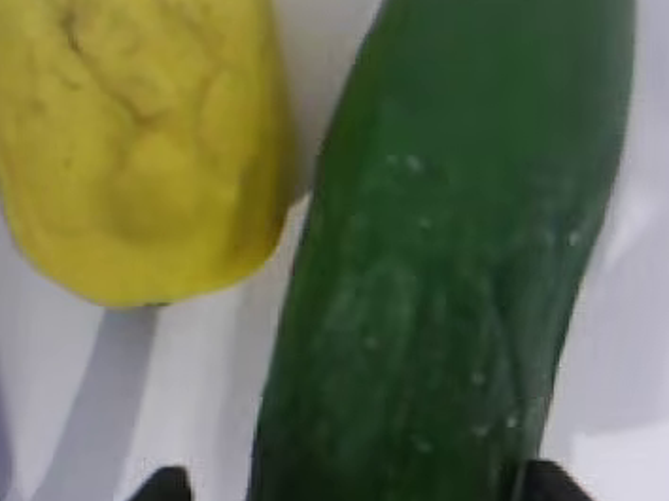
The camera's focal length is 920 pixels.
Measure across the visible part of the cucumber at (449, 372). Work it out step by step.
Real span ≈ 3.4 cm
Edges: (276, 337), (552, 394)
Apparent span = √((552 - 276)² + (394 - 337)²) = 282 px
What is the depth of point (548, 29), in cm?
10.0
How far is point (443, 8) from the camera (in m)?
0.10
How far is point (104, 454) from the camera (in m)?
0.18
